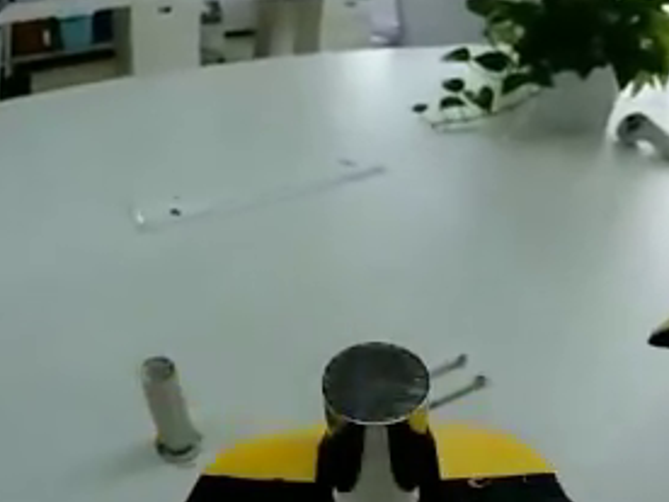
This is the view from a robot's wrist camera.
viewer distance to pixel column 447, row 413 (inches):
11.7
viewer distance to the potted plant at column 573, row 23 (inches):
27.0
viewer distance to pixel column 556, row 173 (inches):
24.3
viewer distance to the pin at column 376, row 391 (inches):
3.7
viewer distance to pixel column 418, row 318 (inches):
14.7
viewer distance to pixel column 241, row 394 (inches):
12.0
